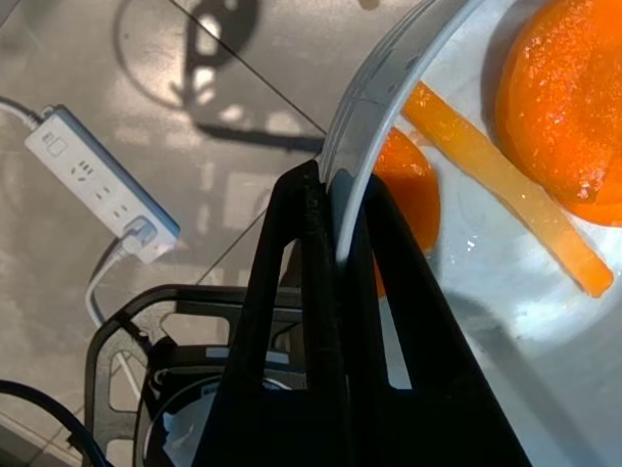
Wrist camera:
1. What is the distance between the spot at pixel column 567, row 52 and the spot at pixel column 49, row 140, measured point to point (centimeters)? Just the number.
72.3
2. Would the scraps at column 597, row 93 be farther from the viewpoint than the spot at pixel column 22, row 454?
no
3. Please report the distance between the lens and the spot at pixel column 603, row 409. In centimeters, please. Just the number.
15.2
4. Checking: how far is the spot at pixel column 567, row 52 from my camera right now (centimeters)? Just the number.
12.3
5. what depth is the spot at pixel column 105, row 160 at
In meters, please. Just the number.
0.780
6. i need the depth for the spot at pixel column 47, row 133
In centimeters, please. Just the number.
74.9
